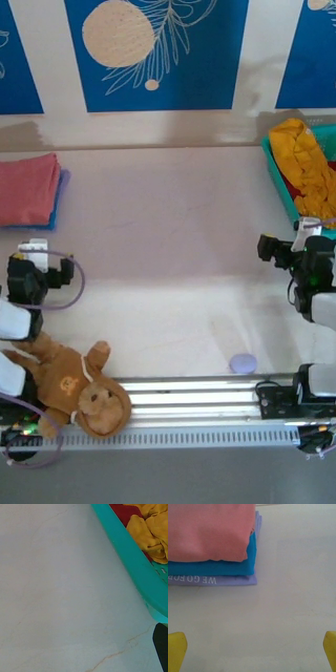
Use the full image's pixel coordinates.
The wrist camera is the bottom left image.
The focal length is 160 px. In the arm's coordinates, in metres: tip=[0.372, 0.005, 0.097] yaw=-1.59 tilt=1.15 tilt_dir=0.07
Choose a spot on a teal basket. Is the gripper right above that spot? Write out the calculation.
Teal basket: at (127, 549)
Going straight down, the gripper lands at: (90, 660)
Error right in the picture ≈ 0.045 m
Error up in the picture ≈ 0.072 m
Picture right, in the arm's axes = (cos(yaw), sin(yaw)) = (cos(-1.59), sin(-1.59)) = (-0.019, -1.000)
Picture up, in the arm's axes = (-sin(yaw), cos(yaw)) = (1.000, -0.019)
Move = error right × picture right + error up × picture up = 0.045 × (-0.019, -1.000) + 0.072 × (1.000, -0.019) = (0.071, -0.046) m
Goal = tip + move = (0.372, 0.005) + (0.071, -0.046) = (0.443, -0.041) m
Distance to move = √(0.071² + (-0.046)²) = 0.085 m
Lined up (within 0.02 m)? 0.085 ≥ 0.02, so no
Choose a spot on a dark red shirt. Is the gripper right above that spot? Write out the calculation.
Dark red shirt: at (127, 511)
Going straight down, the gripper lands at: (90, 660)
Error right in the picture ≈ 0.066 m
Error up in the picture ≈ 0.174 m
Picture right, in the arm's axes = (cos(yaw), sin(yaw)) = (cos(-1.59), sin(-1.59)) = (-0.019, -1.000)
Picture up, in the arm's axes = (-sin(yaw), cos(yaw)) = (1.000, -0.019)
Move = error right × picture right + error up × picture up = 0.066 × (-0.019, -1.000) + 0.174 × (1.000, -0.019) = (0.173, -0.069) m
Goal = tip + move = (0.372, 0.005) + (0.173, -0.069) = (0.545, -0.064) m
Distance to move = √(0.173² + (-0.069)²) = 0.186 m
Lined up (within 0.02 m)? 0.186 ≥ 0.02, so no
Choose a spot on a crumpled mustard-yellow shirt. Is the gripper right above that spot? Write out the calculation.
Crumpled mustard-yellow shirt: at (163, 513)
Going straight down, the gripper lands at: (90, 660)
Error right in the picture ≈ 0.108 m
Error up in the picture ≈ 0.157 m
Picture right, in the arm's axes = (cos(yaw), sin(yaw)) = (cos(-1.59), sin(-1.59)) = (-0.019, -1.000)
Picture up, in the arm's axes = (-sin(yaw), cos(yaw)) = (1.000, -0.019)
Move = error right × picture right + error up × picture up = 0.108 × (-0.019, -1.000) + 0.157 × (1.000, -0.019) = (0.155, -0.111) m
Goal = tip + move = (0.372, 0.005) + (0.155, -0.111) = (0.527, -0.106) m
Distance to move = √(0.155² + (-0.111)²) = 0.191 m
Lined up (within 0.02 m)? 0.191 ≥ 0.02, so no
